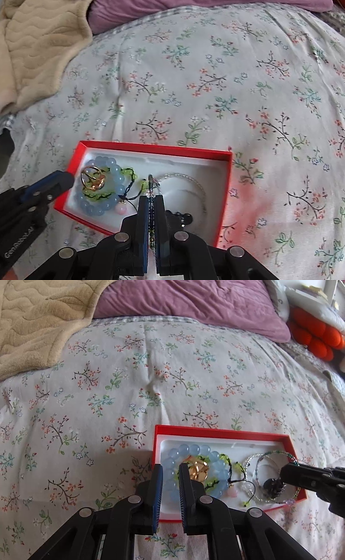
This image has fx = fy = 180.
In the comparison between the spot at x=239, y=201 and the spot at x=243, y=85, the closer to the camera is the spot at x=239, y=201.
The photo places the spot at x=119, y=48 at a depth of 32.8 cm.
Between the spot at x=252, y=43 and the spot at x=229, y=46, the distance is 4.0 cm.
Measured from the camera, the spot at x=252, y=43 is 24.7 cm away.
